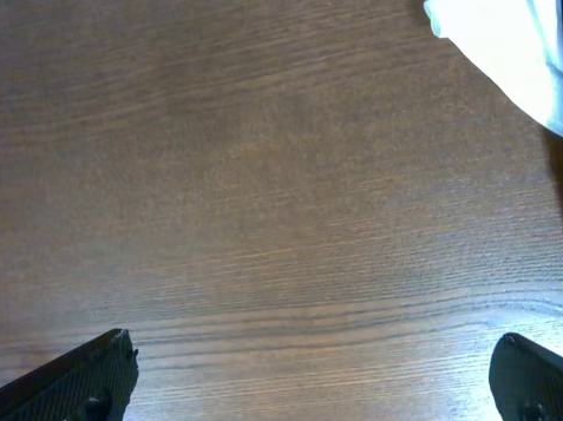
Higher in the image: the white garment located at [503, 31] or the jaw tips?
The white garment located at [503, 31]
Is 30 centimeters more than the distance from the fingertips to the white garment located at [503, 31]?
Yes
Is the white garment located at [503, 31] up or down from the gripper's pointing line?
Up
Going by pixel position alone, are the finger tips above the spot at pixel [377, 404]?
Yes
